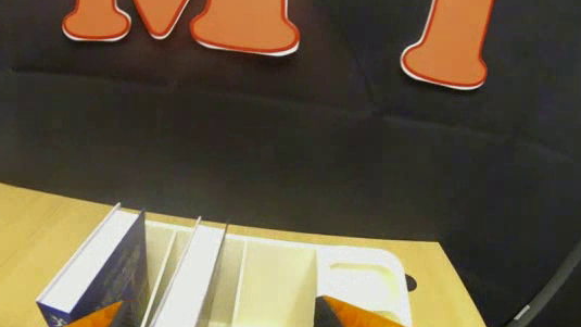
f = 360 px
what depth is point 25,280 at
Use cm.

40.2 centimeters

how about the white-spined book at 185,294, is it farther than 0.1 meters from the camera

yep

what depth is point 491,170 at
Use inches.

22.4 inches

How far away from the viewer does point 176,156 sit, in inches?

22.0 inches

